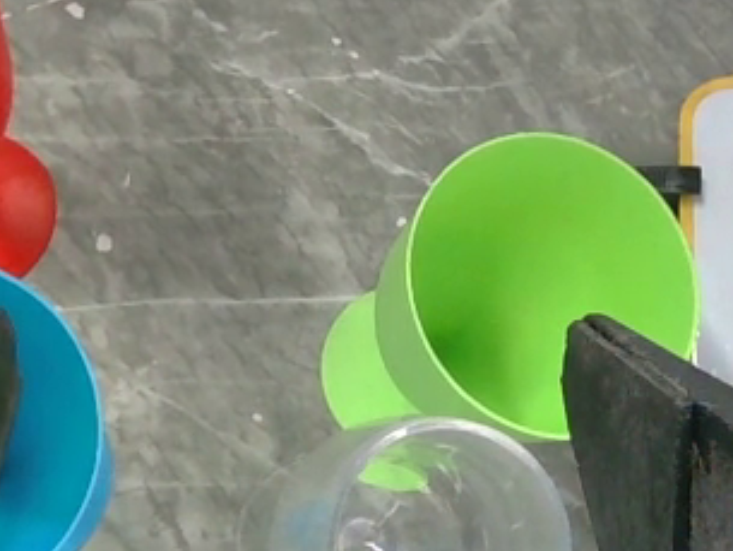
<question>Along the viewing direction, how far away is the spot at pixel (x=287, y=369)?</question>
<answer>around 40.0 cm</answer>
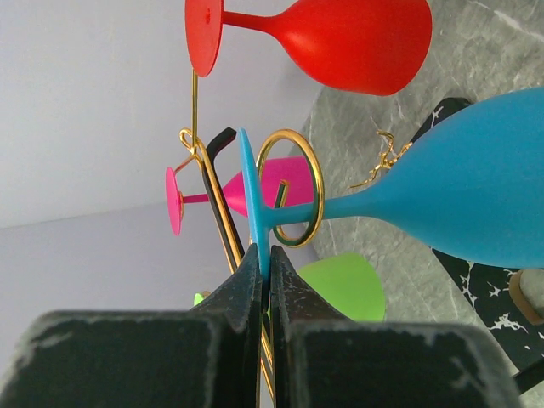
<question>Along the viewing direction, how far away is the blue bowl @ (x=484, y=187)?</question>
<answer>around 12.0 cm</answer>
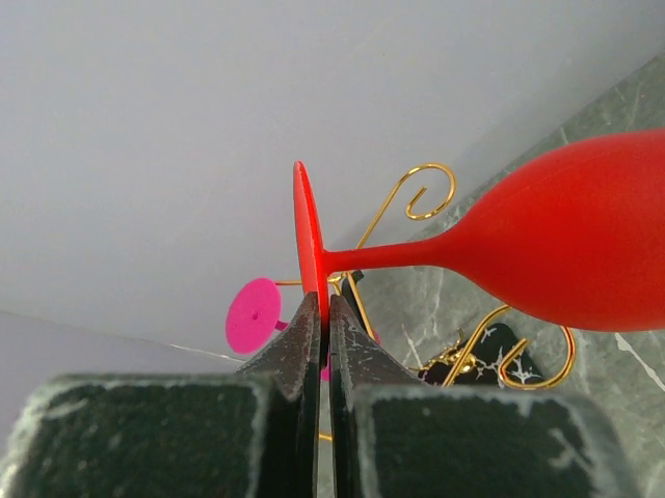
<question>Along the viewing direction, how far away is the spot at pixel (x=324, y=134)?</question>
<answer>around 47.5 cm</answer>
